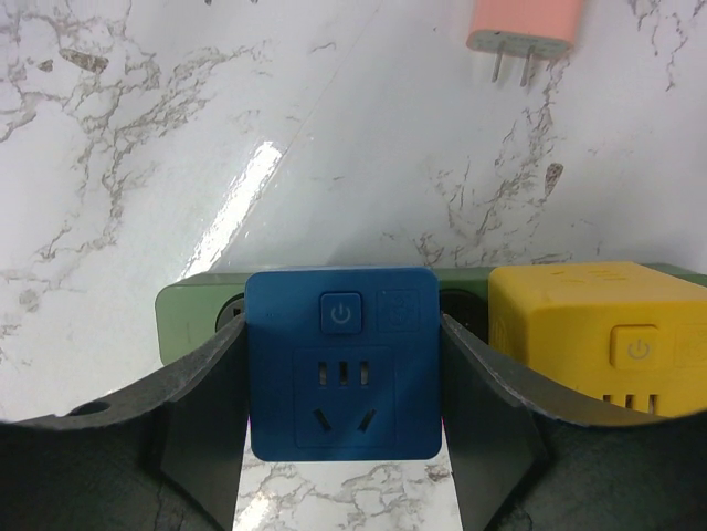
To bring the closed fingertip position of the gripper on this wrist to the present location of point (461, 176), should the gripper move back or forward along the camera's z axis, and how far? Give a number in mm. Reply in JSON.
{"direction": "forward", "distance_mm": 58}

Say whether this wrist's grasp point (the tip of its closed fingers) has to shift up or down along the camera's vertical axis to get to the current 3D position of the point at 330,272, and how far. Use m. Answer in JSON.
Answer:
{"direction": "up", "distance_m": 0.019}

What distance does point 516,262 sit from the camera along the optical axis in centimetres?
21.0

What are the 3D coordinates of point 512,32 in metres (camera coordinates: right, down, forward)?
(0.064, -0.093, 0.171)

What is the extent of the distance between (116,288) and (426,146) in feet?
0.593

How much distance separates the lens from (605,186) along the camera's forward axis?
200 millimetres

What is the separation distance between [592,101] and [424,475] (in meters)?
0.204

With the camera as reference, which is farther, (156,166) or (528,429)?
(156,166)

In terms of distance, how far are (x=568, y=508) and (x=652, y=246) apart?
0.184 m

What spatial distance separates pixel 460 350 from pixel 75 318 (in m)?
0.223

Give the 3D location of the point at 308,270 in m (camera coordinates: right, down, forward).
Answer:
(-0.013, 0.001, 0.130)

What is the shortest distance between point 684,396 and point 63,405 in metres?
0.296

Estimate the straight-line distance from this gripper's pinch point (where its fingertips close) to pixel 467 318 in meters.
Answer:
0.064

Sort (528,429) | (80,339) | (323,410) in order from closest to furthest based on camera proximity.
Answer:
(528,429), (323,410), (80,339)

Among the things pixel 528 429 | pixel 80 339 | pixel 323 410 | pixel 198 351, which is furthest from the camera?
pixel 80 339

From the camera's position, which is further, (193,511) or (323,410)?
(323,410)

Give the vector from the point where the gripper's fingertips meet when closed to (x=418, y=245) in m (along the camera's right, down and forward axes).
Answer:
(0.035, -0.031, 0.065)

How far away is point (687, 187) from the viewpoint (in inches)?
7.74

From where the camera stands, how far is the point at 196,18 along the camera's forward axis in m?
0.209

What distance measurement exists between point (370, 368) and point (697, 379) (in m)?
0.093

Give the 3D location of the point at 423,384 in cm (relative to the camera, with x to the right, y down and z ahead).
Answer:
(2.2, 3.5, 12.9)

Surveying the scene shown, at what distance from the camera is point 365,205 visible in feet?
0.701

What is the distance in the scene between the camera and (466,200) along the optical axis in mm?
208

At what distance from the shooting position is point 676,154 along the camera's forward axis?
0.195m

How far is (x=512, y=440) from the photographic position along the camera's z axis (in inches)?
3.06

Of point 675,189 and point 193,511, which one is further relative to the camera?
point 675,189

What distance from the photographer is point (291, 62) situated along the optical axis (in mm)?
207
